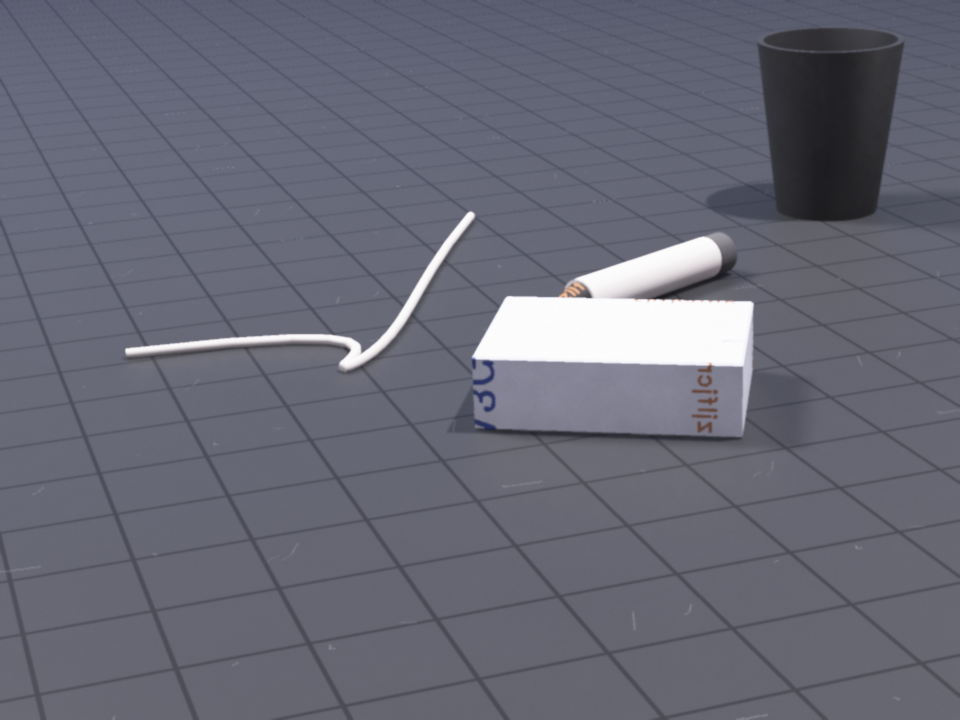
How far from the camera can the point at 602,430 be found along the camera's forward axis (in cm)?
67.3

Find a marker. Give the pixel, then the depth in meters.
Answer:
[658,271], 0.811 meters

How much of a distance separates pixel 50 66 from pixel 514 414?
2.748 ft

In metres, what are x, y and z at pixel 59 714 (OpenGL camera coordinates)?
(-0.111, -0.094, -0.501)

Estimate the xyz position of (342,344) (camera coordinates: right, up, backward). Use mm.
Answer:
(-56, 6, -773)

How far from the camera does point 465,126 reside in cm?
116.1

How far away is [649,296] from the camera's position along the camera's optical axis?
81.2 cm

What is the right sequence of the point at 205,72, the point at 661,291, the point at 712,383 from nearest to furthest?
the point at 712,383, the point at 661,291, the point at 205,72

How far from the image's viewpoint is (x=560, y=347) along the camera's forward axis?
2.227ft

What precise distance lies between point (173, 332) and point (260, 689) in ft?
1.040

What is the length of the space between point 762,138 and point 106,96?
464mm

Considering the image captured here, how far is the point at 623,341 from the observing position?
68.3 centimetres

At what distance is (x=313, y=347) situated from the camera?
0.776 meters

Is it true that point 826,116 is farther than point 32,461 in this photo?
Yes

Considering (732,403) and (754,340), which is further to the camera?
(754,340)

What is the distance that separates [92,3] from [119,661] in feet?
4.152

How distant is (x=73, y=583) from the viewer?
57.5cm

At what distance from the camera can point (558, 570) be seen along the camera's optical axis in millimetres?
571
